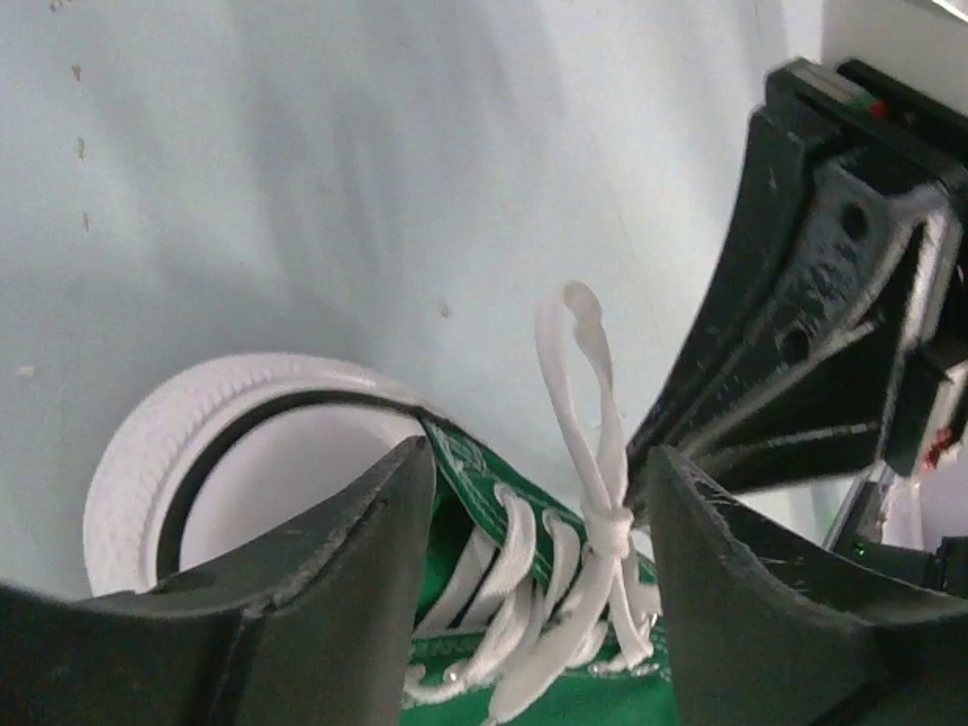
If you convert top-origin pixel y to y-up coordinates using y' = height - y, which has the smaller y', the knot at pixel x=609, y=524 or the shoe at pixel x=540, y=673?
The shoe.
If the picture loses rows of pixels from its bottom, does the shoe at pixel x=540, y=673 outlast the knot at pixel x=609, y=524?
No.
